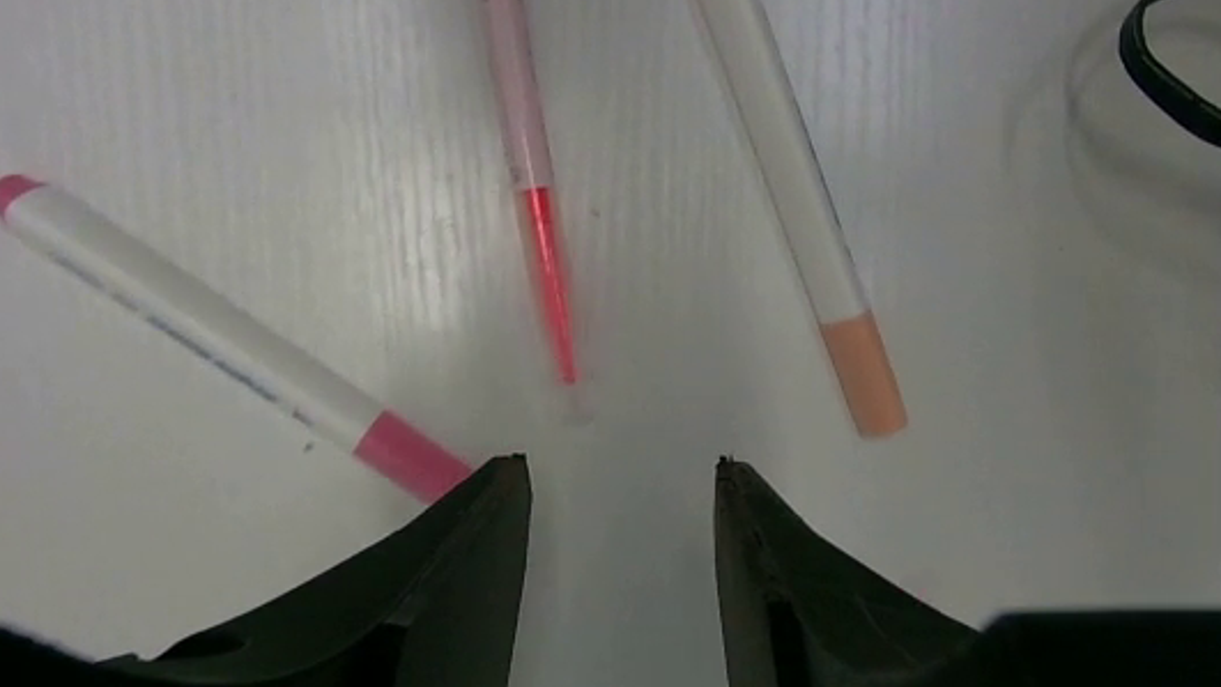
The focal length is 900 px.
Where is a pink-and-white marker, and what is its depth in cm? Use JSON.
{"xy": [205, 336], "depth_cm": 20.1}
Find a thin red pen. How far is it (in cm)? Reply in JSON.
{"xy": [520, 139], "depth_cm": 20.6}
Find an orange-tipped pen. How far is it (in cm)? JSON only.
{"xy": [796, 187], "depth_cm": 21.4}
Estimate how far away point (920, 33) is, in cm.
22.1
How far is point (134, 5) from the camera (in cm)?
19.5
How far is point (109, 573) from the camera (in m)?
0.202
